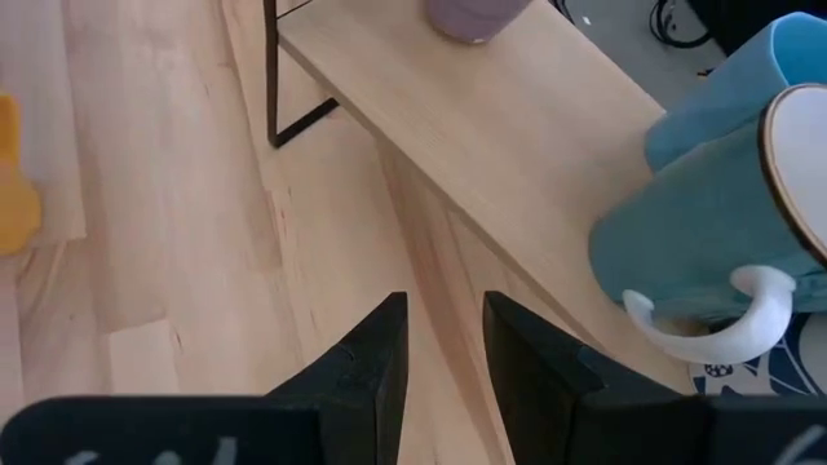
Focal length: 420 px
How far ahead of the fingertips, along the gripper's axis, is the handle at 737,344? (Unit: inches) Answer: 2.1 in.
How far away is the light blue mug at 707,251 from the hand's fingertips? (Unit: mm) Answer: 152 mm.
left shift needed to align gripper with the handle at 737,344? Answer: No.
